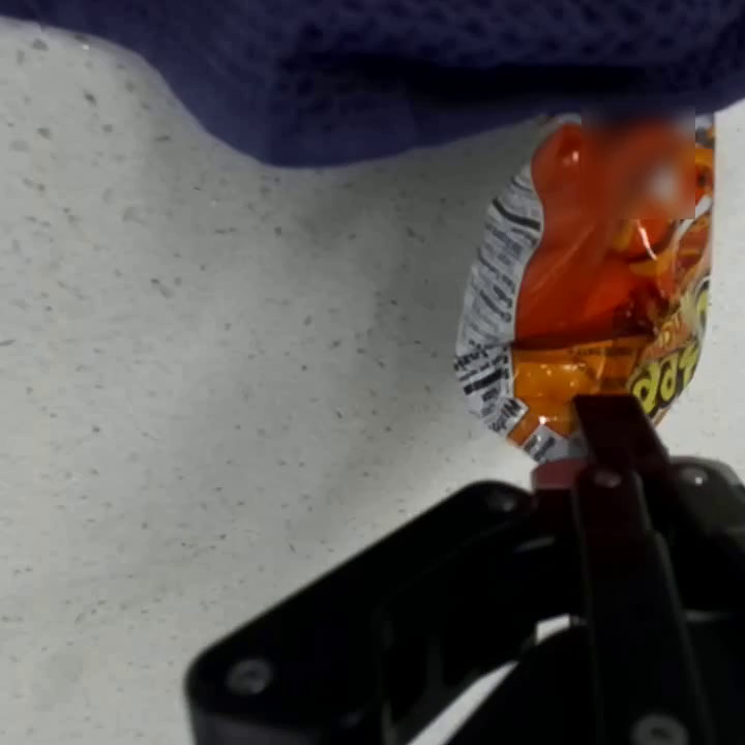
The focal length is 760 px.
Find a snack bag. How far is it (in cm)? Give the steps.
Position in the image: (585, 296)
Edges: (578, 455), (589, 123)
Size in the image = √((589 − 578)² + (455 − 123)²) = 332 px
Physical size ≈ 6.9 cm
Depth = focal length × physical size / size in the image = 760 × 6.9 / 332 = 15.8 cm
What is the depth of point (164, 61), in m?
0.171
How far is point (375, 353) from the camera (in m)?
0.246
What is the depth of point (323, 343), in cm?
23.7
